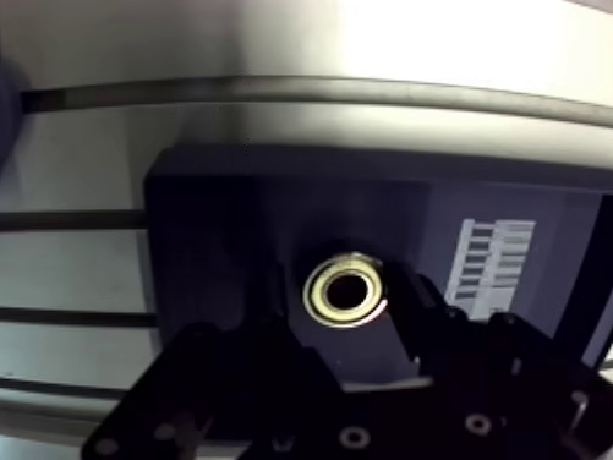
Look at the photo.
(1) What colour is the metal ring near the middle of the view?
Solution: The ring is a yellowish gold colour.
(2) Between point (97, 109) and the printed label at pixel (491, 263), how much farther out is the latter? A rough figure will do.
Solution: 38 mm
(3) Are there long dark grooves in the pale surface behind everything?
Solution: Yes, several long dark grooves run across the pale surface.
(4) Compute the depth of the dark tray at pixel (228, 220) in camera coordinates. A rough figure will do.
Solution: 170 mm
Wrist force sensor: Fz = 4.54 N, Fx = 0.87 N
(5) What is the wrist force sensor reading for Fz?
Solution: The Fz reading is 4.54 N.
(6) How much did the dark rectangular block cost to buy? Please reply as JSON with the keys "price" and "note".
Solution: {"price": null, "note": "The photo doesn't show what the block cost, so I can't tell."}
